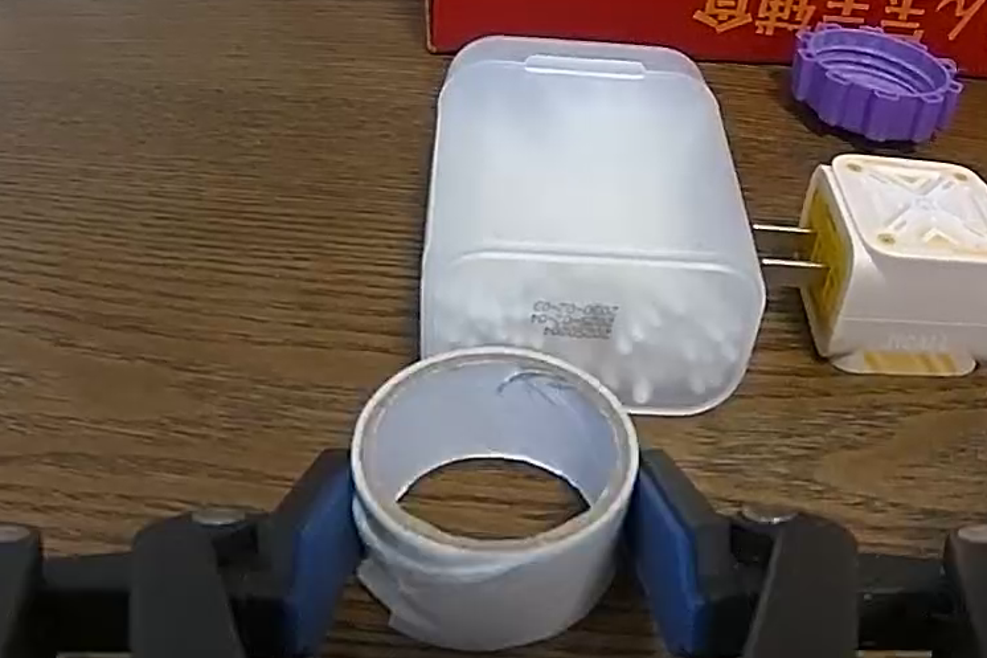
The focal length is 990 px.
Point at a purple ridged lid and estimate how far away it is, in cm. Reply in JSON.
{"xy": [868, 84], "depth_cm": 27.7}
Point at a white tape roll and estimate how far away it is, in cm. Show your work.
Position in the image: (521, 407)
Opposite edges: (495, 348), (495, 649)
Span in the image = 649 - 348 = 301 px
True span ~ 5.0 cm
Distance = focal length * true span / span in the image = 990 * 5.0 / 301 = 16.4 cm
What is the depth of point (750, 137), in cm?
28.9
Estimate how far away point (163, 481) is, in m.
0.174
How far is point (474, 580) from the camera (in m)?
0.131
